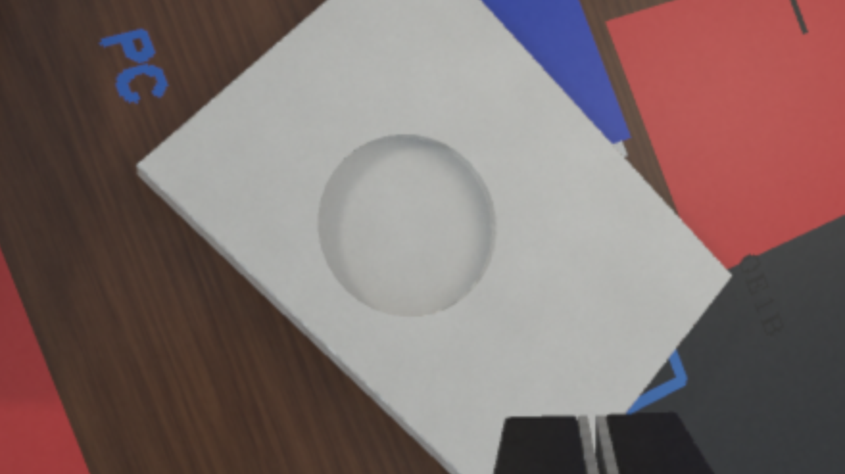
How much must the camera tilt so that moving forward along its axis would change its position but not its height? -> 73°
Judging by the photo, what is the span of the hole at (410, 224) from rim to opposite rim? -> 4.7 cm
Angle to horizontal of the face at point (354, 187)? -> 0°
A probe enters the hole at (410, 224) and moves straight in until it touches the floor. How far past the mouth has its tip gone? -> 0.4 cm
